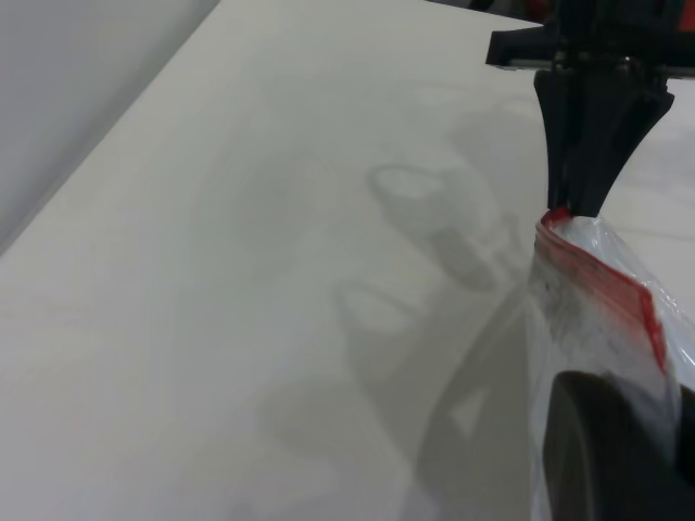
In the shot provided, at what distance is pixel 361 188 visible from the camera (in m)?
0.429

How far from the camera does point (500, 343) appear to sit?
1.143 feet

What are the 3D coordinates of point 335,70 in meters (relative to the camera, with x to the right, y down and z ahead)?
(-0.015, -0.152, 0.511)

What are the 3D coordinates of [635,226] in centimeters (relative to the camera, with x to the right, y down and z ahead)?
(16.9, -2.5, 40.3)

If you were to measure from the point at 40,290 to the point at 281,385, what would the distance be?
0.461 feet

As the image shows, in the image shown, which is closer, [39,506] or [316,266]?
[39,506]

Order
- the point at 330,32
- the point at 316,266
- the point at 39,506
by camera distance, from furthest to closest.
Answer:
the point at 330,32, the point at 316,266, the point at 39,506

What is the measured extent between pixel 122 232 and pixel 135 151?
0.078 metres

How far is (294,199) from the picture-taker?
1.392 feet

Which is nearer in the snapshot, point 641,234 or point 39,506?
point 39,506

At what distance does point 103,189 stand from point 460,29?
308 mm

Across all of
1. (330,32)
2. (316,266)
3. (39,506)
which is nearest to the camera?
(39,506)

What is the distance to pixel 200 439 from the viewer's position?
308 millimetres

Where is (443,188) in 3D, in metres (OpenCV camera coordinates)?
(0.057, -0.051, 0.425)

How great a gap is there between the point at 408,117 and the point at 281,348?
0.209m

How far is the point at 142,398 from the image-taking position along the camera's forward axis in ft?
1.047

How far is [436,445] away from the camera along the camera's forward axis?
1.015 feet

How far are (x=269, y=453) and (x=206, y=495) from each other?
3.3 centimetres

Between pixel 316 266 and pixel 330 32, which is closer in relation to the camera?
pixel 316 266

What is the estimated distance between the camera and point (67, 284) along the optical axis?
36.1 cm

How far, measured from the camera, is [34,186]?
0.403m

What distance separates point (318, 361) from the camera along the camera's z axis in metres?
0.342

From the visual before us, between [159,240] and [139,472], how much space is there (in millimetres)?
147
